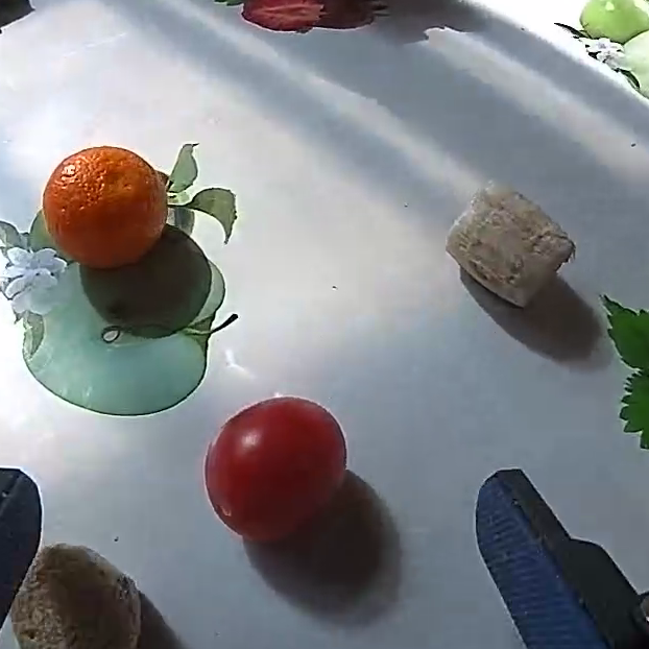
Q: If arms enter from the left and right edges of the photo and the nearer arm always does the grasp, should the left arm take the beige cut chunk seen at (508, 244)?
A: No.
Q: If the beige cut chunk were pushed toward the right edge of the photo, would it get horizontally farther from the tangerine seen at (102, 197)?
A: Yes.
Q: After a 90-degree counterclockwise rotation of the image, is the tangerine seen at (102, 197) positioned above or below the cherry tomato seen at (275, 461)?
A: Below.
